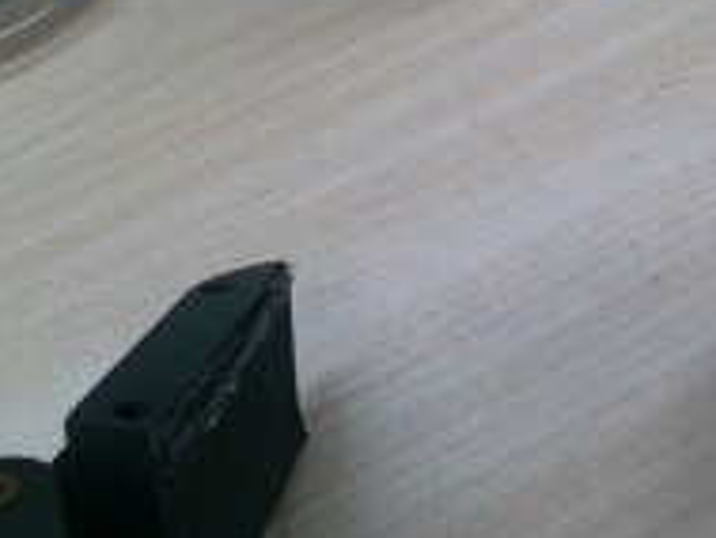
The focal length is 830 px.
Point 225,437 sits 7.3cm from the camera.
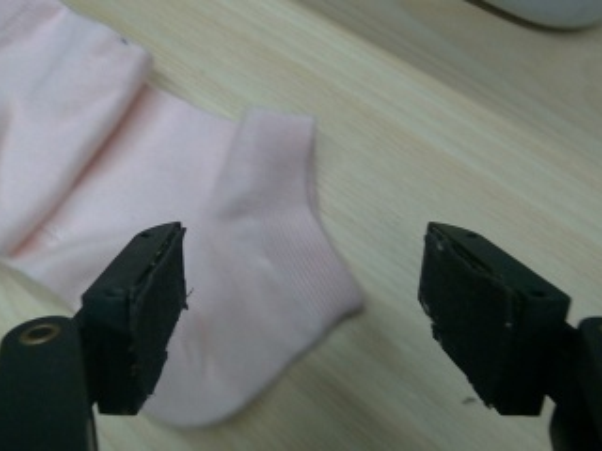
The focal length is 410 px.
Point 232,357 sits 12.0cm from the camera.
